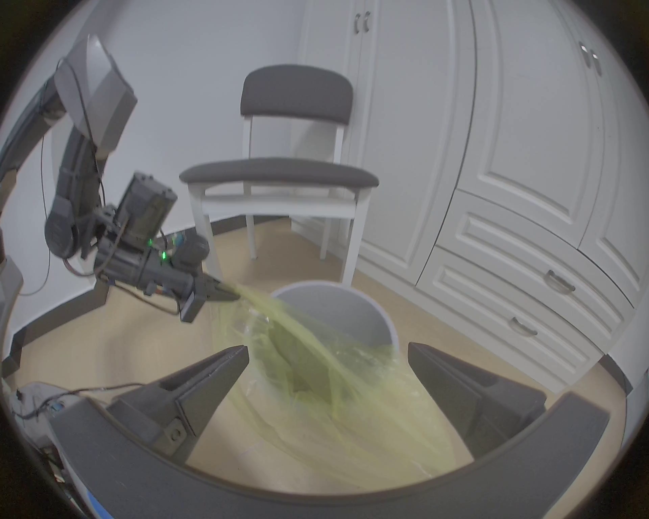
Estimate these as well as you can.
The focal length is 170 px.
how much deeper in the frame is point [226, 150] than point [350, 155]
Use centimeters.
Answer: That's about 17.2 cm.
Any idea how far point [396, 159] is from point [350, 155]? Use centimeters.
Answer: Roughly 18.9 cm in a straight line.
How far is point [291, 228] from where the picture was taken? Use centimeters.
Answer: It's roughly 111.1 cm from the lens.
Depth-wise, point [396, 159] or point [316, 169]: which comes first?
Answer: Point [316, 169] is the nearer one.
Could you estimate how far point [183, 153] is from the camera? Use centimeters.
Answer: 63.3 cm or so.
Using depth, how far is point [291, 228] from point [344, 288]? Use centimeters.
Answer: About 86.0 cm.
